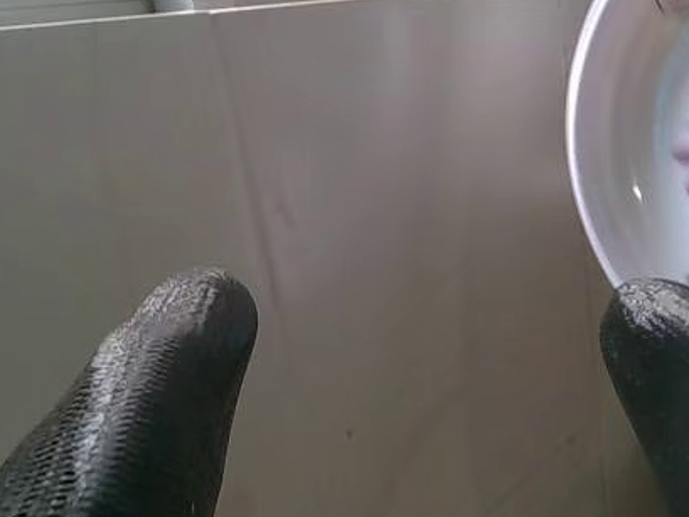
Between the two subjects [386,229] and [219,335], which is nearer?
[219,335]

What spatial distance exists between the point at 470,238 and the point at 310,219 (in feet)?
0.288

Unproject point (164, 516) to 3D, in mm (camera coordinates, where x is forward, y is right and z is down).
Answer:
(67, -17, 24)

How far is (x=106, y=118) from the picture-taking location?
0.184 metres

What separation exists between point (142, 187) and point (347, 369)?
104 millimetres

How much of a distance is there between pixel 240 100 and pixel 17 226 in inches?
2.89

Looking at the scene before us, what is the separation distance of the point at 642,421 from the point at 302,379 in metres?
0.161

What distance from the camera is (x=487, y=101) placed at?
0.287m

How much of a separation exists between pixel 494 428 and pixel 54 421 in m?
0.280

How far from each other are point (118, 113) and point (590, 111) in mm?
162

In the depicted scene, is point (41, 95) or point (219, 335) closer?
point (219, 335)

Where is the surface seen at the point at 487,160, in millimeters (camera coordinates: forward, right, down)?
(292, 62, -42)

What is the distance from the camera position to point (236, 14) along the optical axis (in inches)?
8.09

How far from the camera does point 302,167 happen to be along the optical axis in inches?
9.05

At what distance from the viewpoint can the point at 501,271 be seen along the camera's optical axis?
12.21 inches

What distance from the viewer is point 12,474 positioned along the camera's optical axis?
0.210 feet

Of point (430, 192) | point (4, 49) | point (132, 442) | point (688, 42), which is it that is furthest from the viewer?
point (430, 192)

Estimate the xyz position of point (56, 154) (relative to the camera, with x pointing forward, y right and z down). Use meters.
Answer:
(0.177, -0.073, -0.027)

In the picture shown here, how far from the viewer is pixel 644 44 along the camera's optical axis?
233mm

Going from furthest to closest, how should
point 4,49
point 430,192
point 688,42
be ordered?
point 430,192 > point 688,42 > point 4,49

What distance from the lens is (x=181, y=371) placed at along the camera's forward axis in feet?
0.248

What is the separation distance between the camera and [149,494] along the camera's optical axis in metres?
0.065

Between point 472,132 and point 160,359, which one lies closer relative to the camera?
point 160,359
